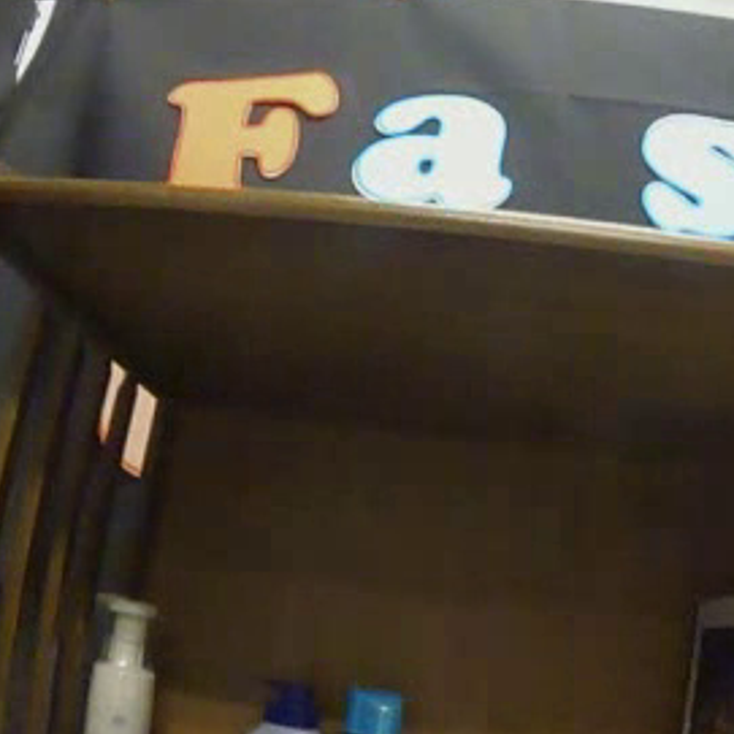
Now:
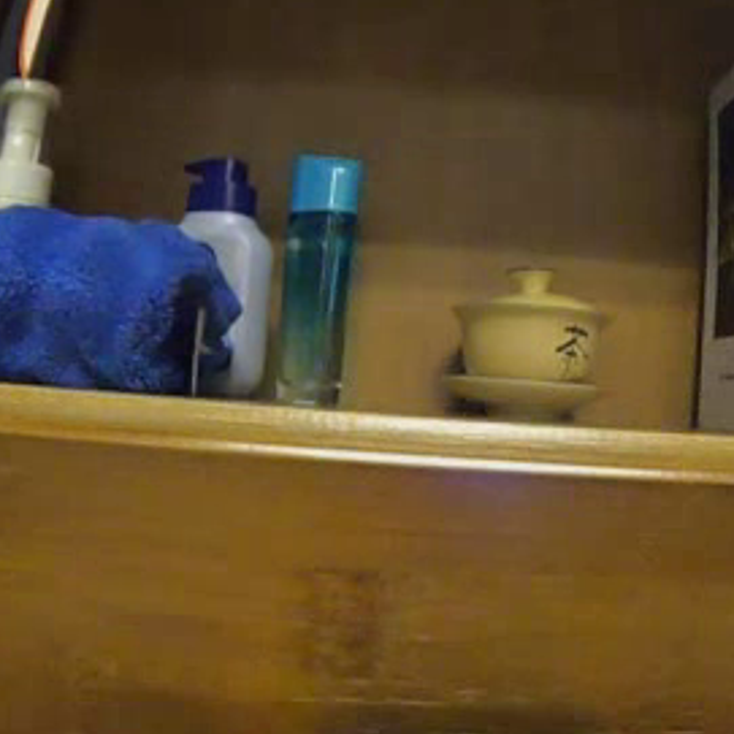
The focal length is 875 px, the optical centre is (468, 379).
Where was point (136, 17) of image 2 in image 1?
[214, 500]
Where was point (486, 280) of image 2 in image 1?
out of view
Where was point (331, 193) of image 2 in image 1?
[379, 725]
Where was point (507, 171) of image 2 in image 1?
[525, 671]
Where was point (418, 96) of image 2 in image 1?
[454, 604]
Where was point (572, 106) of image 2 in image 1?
[582, 613]
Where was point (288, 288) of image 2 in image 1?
out of view
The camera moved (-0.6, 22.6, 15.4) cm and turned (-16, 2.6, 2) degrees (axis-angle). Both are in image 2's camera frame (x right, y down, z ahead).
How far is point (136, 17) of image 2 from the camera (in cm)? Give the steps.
Match in image 1: (214, 500)
Lens distortion: too large to triangulate
Depth ≈ 53.6 cm
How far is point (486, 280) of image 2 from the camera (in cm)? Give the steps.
Match in image 1: out of view, so can't triangulate
Depth ≈ 54.7 cm
